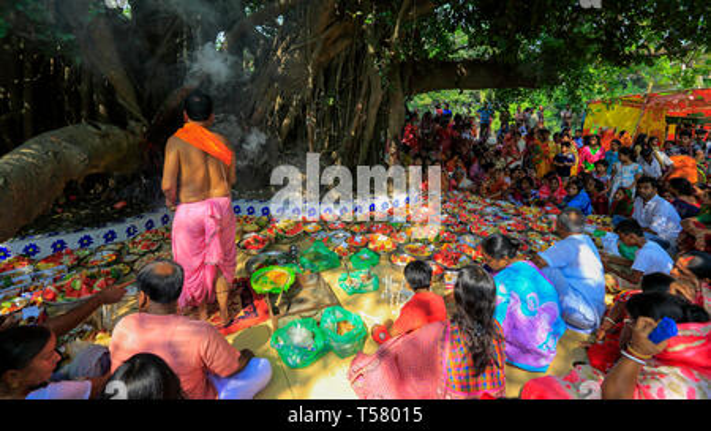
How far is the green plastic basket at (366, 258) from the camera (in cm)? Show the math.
Opposite edges: (349, 258), (379, 258)
Actual size ≈ 34.4 cm
Size in the image = 379 - 349 = 30 px
Focal length ≈ 330 px
Distance from the camera = focal length × actual size / size in the image = 330 × 34.4 / 30 = 378.4 cm
